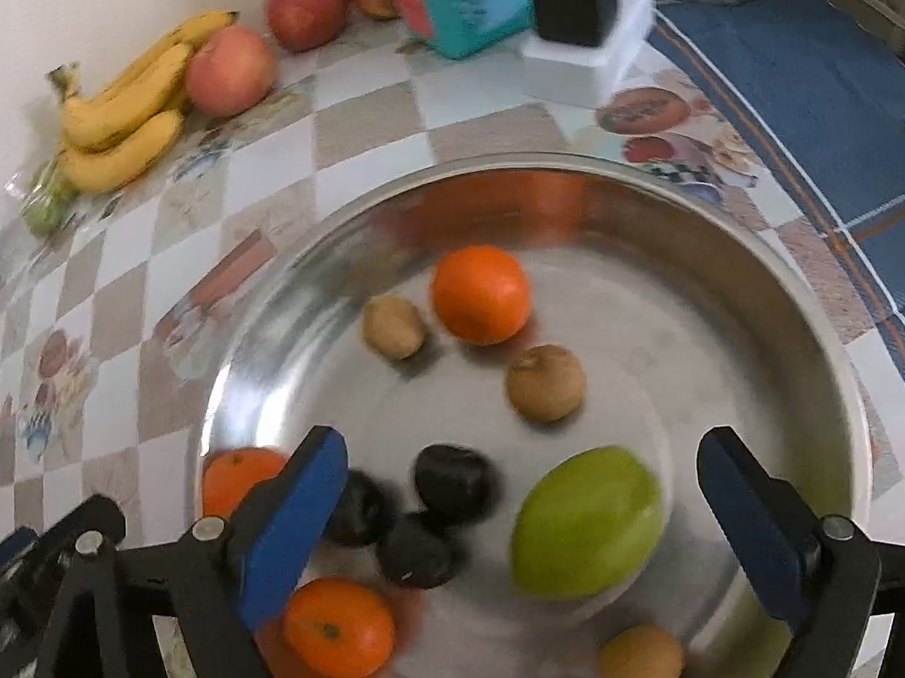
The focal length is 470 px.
Question: As seen in the photo, which lies farther from the camera: the metal tray at (692, 327) or the green mango at (590, 524)?
Answer: metal tray

Question: Can you estimate how wide the small brown fruit at (544, 383) actually is? (Unit: inches) Leave out the unit.
Answer: 1

Question: Tell me how far into the scene the small brown fruit at (544, 383) sits, measured from the camera. (Unit: inches) Leave out the unit.
Answer: 6

